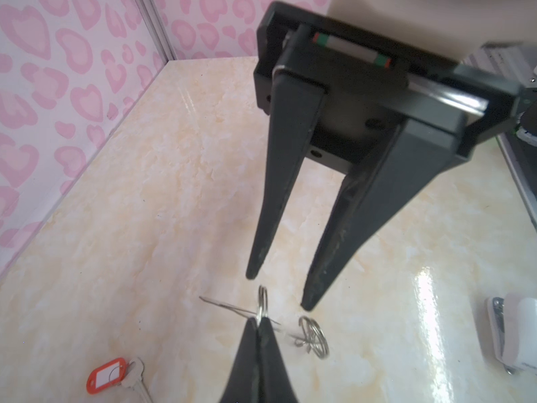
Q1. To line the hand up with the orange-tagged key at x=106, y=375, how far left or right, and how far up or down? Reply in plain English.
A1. Approximately 165 mm left and 189 mm down.

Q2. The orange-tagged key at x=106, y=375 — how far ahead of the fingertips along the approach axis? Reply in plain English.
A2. About 85 mm.

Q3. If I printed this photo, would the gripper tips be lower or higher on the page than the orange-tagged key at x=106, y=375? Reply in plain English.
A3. In the photo, the gripper tips appear higher than the orange-tagged key at x=106, y=375.

